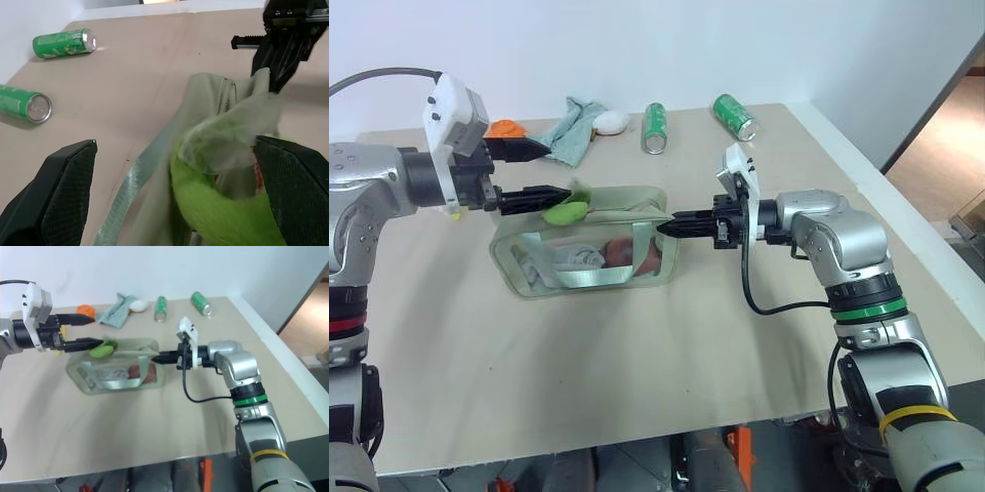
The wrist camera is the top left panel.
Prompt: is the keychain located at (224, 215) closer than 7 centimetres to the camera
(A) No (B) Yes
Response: (A)

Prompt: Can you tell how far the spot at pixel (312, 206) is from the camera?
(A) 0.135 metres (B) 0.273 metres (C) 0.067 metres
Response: (C)

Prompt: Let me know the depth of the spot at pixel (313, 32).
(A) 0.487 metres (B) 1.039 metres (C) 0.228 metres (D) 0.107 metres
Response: (C)

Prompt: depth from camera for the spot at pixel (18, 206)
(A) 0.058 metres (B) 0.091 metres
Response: (A)

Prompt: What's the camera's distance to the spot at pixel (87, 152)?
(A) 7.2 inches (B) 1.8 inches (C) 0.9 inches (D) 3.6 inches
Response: (D)

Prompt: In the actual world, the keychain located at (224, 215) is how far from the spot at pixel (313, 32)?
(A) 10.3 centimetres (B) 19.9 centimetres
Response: (B)

